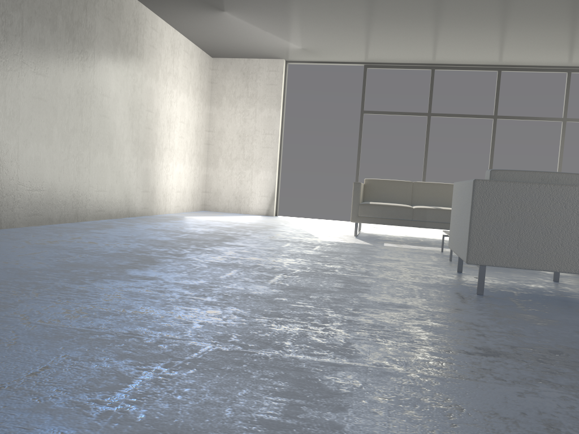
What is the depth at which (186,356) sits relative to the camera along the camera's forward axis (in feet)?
4.56

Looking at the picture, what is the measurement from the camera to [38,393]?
1.10 m

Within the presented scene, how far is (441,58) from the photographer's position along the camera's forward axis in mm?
7283

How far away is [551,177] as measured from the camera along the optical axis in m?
2.54

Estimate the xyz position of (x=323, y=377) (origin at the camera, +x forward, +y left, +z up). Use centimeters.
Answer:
(130, -9, -42)

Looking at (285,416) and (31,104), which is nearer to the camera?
(285,416)

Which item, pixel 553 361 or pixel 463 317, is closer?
pixel 553 361

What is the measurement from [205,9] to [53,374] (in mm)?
5474

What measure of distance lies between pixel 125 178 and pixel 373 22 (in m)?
3.44

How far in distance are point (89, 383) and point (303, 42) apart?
645 cm

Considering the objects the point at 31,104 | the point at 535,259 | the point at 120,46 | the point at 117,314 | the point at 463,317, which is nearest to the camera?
the point at 117,314

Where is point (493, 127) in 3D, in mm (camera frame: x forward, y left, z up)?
(7533, -3062, 1346)

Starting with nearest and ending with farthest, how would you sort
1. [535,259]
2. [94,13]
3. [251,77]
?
[535,259], [94,13], [251,77]

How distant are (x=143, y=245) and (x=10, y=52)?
1.90 m

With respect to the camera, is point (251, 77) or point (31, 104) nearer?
point (31, 104)

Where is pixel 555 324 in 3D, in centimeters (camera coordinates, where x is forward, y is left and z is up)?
(207, -110, -44)

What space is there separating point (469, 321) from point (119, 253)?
2131 millimetres

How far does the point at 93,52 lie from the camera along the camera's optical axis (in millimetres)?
4977

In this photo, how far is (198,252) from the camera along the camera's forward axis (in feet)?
11.3

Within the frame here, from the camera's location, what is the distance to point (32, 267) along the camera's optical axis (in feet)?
8.23

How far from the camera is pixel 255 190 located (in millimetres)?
8119

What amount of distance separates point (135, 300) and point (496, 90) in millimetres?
7001

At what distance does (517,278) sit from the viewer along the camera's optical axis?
3221mm
